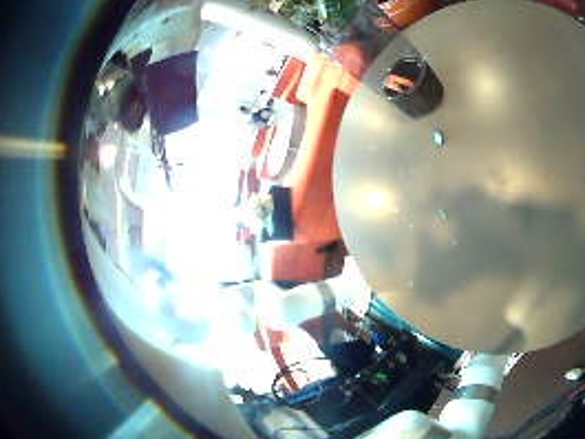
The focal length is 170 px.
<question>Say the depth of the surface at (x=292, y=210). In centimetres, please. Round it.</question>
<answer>118 centimetres</answer>
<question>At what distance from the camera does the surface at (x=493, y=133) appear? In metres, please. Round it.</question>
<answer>0.10 metres</answer>
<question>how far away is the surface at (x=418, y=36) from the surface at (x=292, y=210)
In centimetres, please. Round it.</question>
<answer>113 centimetres</answer>
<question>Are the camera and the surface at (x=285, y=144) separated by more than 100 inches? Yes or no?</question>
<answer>no</answer>
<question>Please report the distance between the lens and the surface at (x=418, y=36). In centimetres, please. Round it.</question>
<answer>18 centimetres</answer>
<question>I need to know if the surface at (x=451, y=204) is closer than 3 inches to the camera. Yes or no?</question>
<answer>no</answer>
